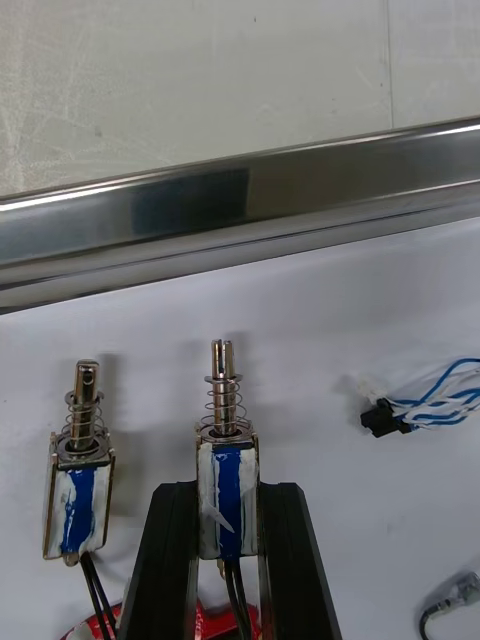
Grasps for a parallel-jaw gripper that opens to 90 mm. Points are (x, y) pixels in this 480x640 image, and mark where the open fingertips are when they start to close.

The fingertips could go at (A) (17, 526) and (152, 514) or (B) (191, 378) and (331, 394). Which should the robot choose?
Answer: A

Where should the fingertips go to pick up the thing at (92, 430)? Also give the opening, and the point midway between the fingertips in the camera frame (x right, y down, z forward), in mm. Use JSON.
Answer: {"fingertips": [[10, 456], [159, 461]], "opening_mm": 40, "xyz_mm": [-40, 42, 109]}

